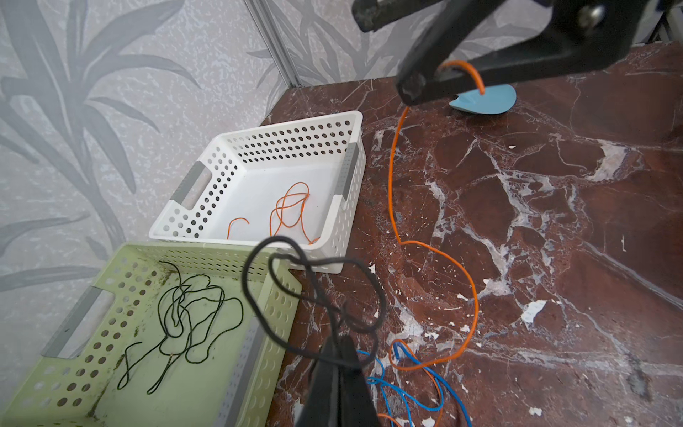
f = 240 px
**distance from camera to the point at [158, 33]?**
That's 17.2 inches.

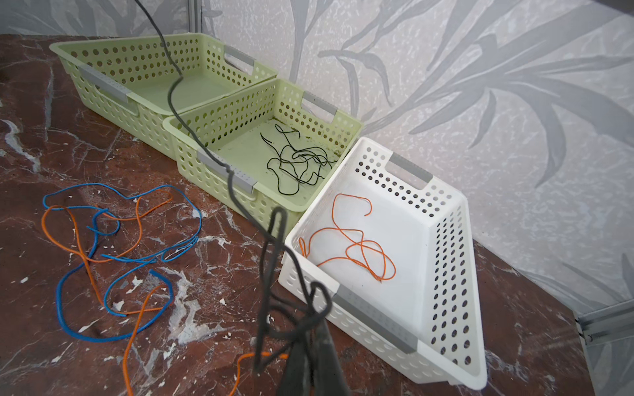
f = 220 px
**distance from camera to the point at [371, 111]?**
That's 20.6 inches.

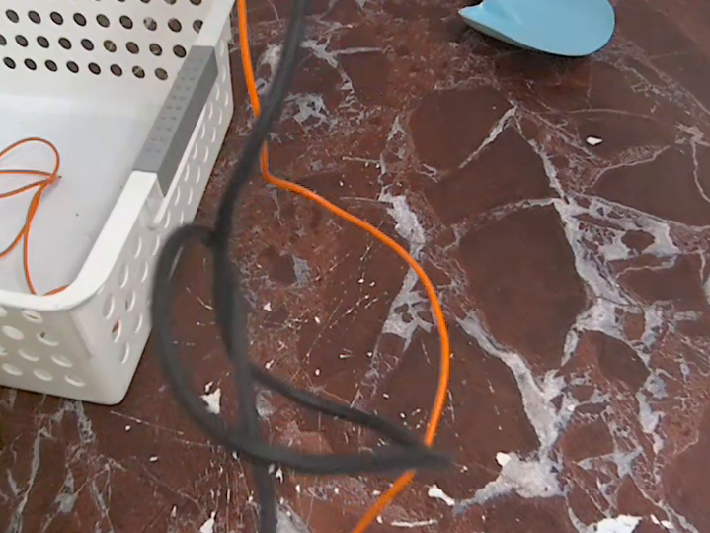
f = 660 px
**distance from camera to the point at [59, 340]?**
That's 9.3 inches.

